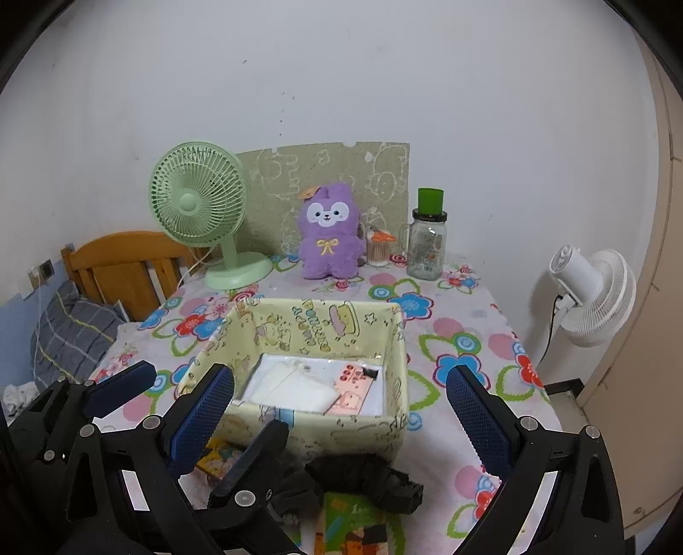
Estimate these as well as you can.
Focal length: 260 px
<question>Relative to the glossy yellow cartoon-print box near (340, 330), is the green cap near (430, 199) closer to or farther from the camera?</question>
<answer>farther</answer>
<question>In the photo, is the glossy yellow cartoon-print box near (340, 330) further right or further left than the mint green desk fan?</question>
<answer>right</answer>
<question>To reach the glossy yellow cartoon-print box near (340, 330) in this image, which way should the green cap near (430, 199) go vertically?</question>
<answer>down</answer>
